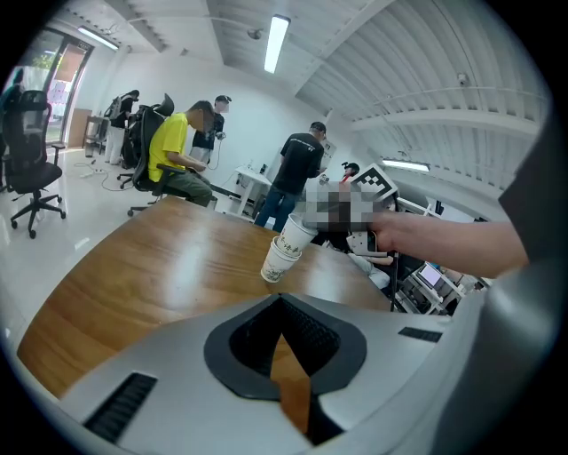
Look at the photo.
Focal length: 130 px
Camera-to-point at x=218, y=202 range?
In camera coordinates, the point at x=218, y=202 has a depth of 2.41 meters.
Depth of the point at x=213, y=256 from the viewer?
The camera is separated from the point at x=213, y=256 by 0.30 meters.
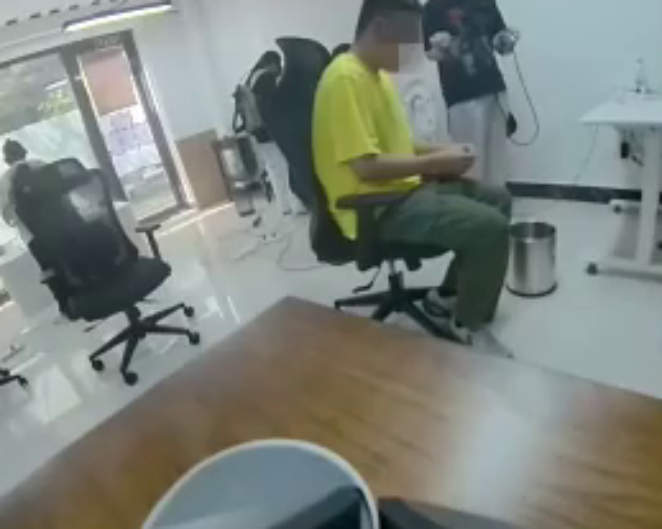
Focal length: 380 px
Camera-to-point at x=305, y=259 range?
In camera coordinates, the point at x=305, y=259 has a depth of 2.73 meters.
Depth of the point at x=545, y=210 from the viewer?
The camera is separated from the point at x=545, y=210 by 2.44 meters.
